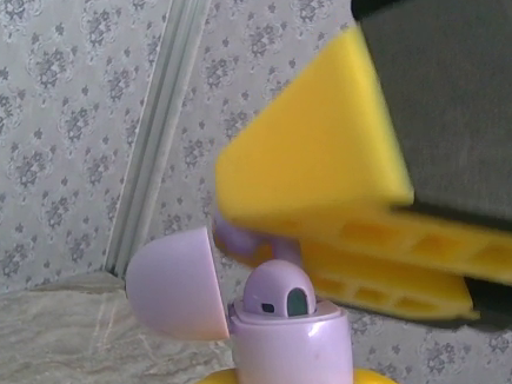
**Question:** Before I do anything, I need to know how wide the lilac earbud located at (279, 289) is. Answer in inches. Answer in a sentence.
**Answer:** The estimated width of the lilac earbud located at (279, 289) is 0.5 in.

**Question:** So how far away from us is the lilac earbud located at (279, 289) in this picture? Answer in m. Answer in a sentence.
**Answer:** The range from the camera to the lilac earbud located at (279, 289) is 0.077 m.

